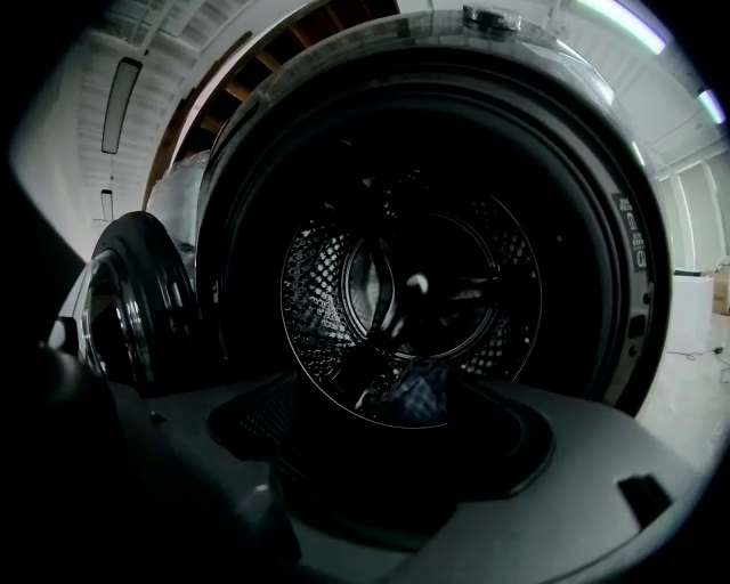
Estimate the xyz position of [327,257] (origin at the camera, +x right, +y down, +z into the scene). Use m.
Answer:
(-0.130, -0.107, 0.524)

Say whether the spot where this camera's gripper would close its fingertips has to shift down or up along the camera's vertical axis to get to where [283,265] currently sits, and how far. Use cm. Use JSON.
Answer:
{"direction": "up", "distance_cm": 9.4}

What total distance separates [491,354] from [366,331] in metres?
0.40

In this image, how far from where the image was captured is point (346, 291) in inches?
24.33

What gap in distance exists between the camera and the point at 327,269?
53.7 centimetres

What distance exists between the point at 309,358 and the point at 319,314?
140 mm

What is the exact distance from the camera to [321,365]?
40.3 centimetres

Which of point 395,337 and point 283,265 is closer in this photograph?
point 283,265

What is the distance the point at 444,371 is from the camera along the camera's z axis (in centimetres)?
31.6

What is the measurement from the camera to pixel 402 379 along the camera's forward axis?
30.5cm

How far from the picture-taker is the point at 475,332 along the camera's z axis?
1.581 ft

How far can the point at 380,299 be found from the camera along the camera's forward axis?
0.59 meters

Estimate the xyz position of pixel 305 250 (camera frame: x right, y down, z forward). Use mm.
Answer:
(-174, -111, 443)

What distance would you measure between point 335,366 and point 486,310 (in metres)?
0.47

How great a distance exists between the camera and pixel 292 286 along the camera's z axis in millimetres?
417

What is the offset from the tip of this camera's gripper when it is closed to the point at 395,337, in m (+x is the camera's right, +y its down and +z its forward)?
(0.096, 0.105, 0.476)

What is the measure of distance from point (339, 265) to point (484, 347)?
525 millimetres

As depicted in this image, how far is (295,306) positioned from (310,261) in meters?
0.13

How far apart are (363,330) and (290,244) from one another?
0.43 m

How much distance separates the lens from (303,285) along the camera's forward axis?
454 mm

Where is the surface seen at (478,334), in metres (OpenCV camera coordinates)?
(0.336, 0.134, 0.473)
